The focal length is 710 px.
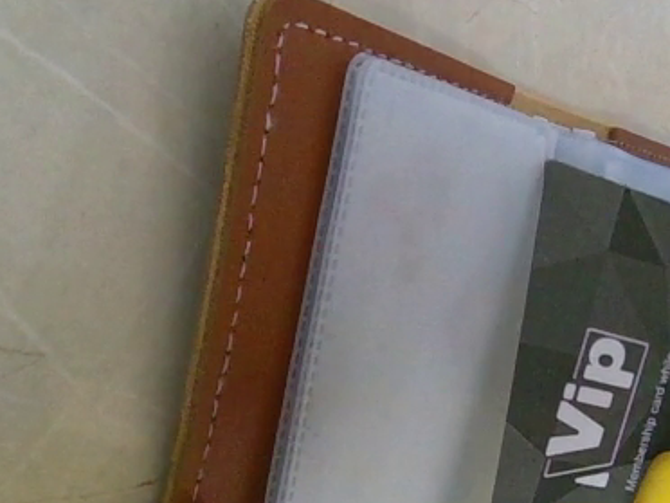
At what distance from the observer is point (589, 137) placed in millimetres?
134

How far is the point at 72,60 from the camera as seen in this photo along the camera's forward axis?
0.246 feet

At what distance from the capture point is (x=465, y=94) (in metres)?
0.106

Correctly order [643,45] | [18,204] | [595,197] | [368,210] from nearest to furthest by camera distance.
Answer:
[18,204]
[368,210]
[595,197]
[643,45]

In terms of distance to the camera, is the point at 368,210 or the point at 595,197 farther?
the point at 595,197

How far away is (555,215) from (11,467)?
9.3 centimetres

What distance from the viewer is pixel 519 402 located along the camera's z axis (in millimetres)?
129

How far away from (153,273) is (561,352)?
0.079 metres

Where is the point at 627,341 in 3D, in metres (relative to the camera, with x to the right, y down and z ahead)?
(0.057, 0.017, 0.133)

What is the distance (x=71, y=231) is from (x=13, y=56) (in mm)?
18

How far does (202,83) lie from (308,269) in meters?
0.027

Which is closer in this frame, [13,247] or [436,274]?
[13,247]

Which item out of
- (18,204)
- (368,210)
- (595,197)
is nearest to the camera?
(18,204)

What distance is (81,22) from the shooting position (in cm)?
7.5

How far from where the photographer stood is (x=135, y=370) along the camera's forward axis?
0.086 m

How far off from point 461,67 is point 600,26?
0.056m

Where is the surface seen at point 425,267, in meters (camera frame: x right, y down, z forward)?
(0.014, 0.002, 0.106)

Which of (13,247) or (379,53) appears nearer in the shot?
(13,247)

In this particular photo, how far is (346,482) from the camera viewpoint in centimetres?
10.2

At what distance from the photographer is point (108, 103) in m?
0.078

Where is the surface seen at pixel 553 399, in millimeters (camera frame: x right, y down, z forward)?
(42, 28, 131)

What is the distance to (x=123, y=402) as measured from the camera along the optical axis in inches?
3.37

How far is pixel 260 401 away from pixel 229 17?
0.048 meters
